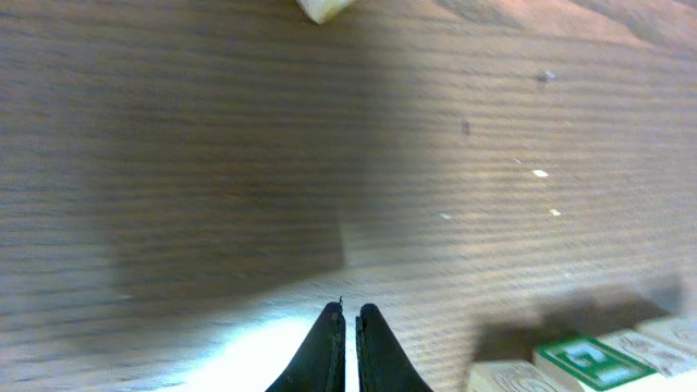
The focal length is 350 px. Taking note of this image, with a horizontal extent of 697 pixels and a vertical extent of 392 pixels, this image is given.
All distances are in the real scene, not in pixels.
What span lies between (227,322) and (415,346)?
66mm

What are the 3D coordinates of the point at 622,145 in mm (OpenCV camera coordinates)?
(116, -22, 150)

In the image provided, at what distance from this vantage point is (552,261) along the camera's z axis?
0.14 m

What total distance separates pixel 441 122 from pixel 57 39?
0.358 ft

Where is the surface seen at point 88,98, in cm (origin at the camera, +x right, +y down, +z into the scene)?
(-6.6, -2.5, 8.8)

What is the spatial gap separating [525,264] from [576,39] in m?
0.09

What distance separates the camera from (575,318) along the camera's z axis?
0.15 m

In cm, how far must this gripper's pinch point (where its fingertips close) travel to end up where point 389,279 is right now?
2.9

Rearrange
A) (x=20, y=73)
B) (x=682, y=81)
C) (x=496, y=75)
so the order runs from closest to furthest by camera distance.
(x=20, y=73), (x=496, y=75), (x=682, y=81)

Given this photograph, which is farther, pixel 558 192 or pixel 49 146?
pixel 558 192

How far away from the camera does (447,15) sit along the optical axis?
0.386 ft

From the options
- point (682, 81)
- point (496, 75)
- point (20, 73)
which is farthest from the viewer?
point (682, 81)

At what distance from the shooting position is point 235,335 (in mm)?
105

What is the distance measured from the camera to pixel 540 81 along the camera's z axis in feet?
0.43

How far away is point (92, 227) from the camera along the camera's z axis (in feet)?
0.30

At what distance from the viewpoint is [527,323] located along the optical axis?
0.14 m

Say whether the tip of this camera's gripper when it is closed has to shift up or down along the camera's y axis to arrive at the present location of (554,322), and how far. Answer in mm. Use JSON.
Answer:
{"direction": "down", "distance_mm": 19}

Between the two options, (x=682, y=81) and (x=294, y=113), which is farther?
(x=682, y=81)

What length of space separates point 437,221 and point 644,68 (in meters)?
0.12

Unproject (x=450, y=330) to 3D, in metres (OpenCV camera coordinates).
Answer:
(0.037, 0.049, 0.130)

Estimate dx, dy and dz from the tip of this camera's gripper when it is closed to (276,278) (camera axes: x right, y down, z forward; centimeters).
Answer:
(-2.2, -0.9, 1.2)

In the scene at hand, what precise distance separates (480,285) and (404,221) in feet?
0.14

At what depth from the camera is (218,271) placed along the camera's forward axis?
0.10m

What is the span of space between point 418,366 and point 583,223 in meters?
0.09

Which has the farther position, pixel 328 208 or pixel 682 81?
pixel 682 81

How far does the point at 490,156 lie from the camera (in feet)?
0.42

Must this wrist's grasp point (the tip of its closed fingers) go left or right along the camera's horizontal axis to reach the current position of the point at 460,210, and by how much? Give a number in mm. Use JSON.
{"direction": "right", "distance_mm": 40}
